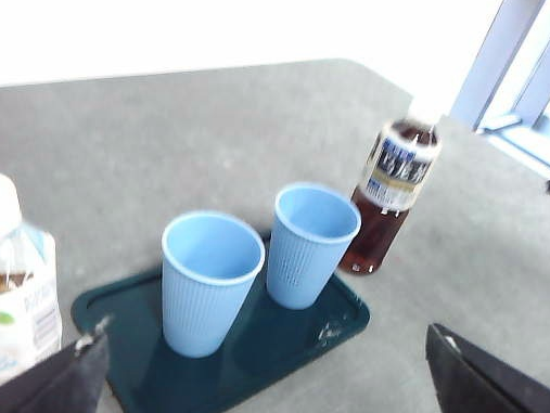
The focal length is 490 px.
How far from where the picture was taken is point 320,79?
1.017 metres

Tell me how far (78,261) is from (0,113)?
299 mm

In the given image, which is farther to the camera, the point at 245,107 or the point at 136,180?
the point at 245,107

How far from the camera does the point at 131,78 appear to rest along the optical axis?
831 millimetres

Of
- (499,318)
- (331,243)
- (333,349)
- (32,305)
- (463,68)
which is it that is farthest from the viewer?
(463,68)

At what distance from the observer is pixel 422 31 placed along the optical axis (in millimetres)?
1332

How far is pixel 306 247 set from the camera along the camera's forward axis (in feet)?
1.445

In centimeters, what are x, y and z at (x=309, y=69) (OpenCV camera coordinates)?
(7.3, -28.7, 104.7)

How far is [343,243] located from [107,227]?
10.43 inches

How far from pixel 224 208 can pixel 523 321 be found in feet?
1.248

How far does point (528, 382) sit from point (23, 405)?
0.091 m

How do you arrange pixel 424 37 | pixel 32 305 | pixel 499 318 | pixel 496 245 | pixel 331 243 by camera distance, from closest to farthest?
1. pixel 32 305
2. pixel 331 243
3. pixel 499 318
4. pixel 496 245
5. pixel 424 37

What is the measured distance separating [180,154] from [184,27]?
0.297m

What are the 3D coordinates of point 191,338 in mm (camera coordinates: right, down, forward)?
(-70, 112, 411)

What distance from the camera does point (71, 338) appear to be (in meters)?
0.420

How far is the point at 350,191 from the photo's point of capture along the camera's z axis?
71.6cm

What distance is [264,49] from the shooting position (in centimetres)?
101.6

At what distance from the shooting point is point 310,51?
3.643ft

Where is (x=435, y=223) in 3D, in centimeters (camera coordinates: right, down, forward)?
(22.7, 2.5, 70.1)

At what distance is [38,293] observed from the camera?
245mm

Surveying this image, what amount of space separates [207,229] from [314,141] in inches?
16.40

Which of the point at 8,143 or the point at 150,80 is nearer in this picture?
the point at 8,143
